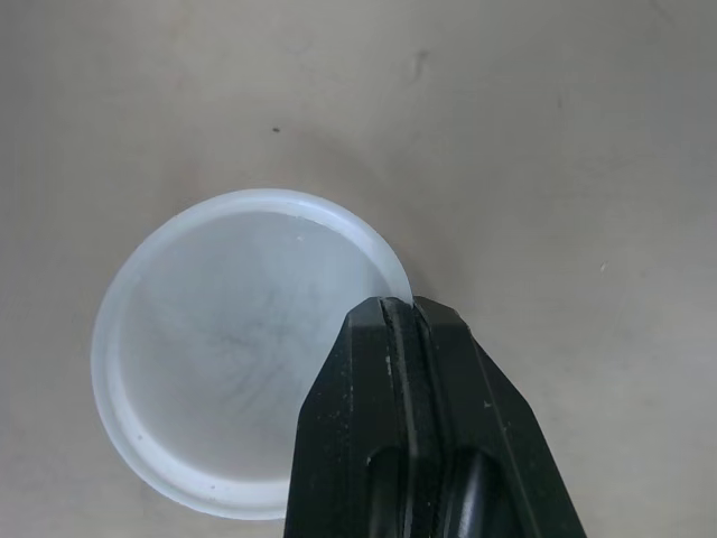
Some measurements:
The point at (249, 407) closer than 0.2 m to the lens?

yes

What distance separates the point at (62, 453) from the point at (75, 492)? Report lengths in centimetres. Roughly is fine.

I'd say 1 cm.

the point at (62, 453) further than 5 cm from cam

yes

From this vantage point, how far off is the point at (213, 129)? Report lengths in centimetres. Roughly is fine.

It's 10 cm away.

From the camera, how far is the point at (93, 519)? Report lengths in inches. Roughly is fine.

That's 4 in.

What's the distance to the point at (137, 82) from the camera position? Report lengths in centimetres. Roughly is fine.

The camera is 10 cm from the point at (137, 82).

